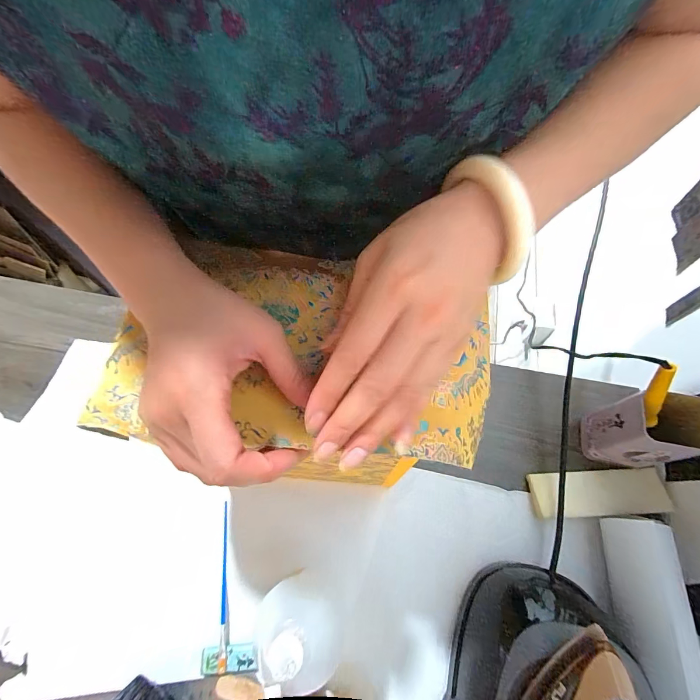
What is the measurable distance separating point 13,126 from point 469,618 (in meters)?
0.580

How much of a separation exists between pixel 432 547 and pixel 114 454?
1.985 ft

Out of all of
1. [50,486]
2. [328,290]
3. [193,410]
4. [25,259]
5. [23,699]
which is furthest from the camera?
[25,259]

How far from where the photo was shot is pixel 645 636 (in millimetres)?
324

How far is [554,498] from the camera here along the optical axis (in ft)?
1.320

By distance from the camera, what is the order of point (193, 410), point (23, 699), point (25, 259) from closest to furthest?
point (193, 410) → point (23, 699) → point (25, 259)

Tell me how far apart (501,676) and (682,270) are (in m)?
0.524

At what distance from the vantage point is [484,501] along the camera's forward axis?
1.370 feet

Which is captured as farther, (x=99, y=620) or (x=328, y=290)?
(x=99, y=620)

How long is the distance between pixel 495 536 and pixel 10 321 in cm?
80.9

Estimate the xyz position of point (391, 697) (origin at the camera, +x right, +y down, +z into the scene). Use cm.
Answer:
(4.2, 35.3, 34.0)

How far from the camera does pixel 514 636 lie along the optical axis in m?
0.307

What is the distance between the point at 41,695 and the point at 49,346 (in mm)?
474

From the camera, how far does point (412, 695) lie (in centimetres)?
34.2

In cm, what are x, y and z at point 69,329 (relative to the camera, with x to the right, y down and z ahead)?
(-50.9, -3.8, 60.8)

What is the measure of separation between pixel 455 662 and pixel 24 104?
60.2cm

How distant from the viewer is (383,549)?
0.391 m

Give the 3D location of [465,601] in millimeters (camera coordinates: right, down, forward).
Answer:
(126, 274, 364)

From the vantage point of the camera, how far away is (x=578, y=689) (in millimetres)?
248

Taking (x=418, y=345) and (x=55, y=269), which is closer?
(x=418, y=345)

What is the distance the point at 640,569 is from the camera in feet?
1.120

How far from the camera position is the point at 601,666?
0.811 ft

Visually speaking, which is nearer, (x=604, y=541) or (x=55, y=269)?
(x=604, y=541)
